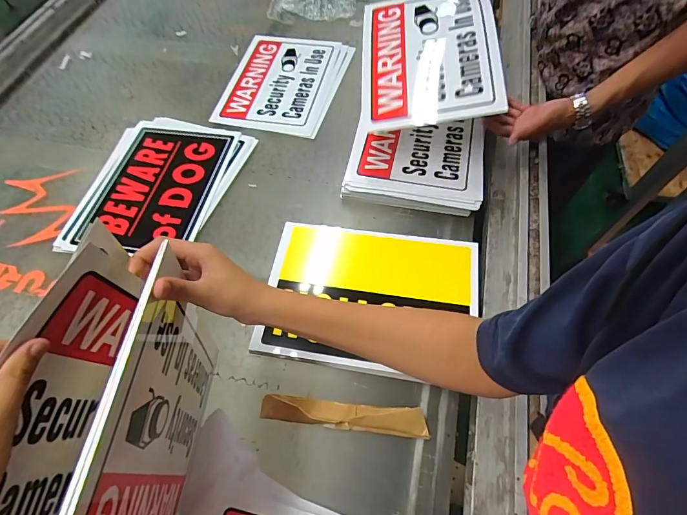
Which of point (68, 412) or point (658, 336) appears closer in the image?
point (658, 336)

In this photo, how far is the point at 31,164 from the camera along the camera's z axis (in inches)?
34.64

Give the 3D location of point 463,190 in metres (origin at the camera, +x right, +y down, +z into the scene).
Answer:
(0.228, -0.129, 0.732)

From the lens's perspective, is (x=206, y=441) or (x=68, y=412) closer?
(x=68, y=412)

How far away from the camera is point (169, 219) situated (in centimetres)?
76.4

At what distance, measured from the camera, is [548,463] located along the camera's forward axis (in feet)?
0.87

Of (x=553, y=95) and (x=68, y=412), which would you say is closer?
(x=68, y=412)

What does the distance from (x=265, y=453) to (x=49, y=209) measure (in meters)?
0.69

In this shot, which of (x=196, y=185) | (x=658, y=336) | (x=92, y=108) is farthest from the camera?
(x=92, y=108)

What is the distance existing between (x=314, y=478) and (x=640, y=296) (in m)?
0.46

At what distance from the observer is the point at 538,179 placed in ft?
2.50

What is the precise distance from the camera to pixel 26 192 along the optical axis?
84.1cm

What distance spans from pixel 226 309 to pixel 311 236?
37.5cm

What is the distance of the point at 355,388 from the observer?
0.59 meters

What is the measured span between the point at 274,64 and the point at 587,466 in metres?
1.07

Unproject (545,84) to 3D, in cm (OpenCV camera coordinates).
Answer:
(45.7, -39.1, 87.0)

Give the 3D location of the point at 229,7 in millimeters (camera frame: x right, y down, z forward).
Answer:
(-352, -773, 1186)

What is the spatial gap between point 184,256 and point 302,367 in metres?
0.31

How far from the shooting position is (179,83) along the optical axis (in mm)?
1017

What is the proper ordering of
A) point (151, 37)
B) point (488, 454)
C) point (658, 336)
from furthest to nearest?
1. point (151, 37)
2. point (488, 454)
3. point (658, 336)

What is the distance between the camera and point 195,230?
75.7 centimetres

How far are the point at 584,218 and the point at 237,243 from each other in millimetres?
1534

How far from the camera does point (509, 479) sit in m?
0.53
